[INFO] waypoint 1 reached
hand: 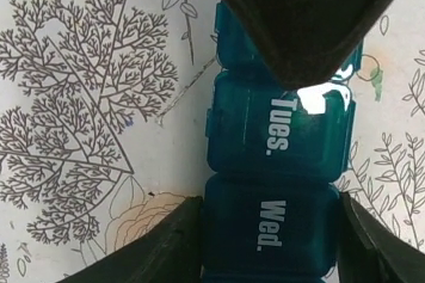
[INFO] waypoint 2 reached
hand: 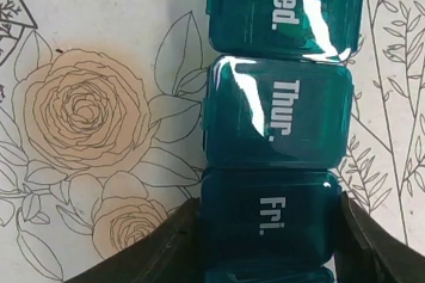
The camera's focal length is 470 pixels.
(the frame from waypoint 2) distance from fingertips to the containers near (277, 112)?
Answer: Close to 40 mm.
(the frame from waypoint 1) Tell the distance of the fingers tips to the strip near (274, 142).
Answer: My estimate: 29 mm.
